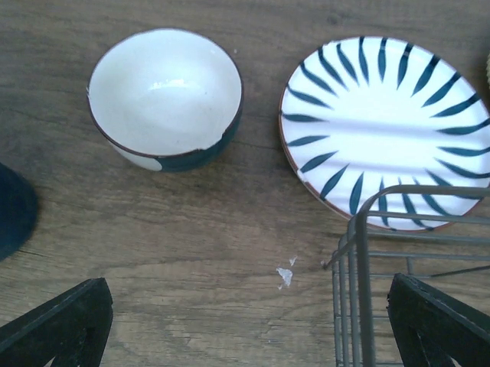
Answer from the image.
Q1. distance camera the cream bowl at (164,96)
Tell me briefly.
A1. The camera sees the cream bowl at (164,96) at a depth of 10.7 inches.

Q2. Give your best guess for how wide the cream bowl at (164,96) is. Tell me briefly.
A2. A gripper closing on the cream bowl at (164,96) needs an opening of about 4.4 inches.

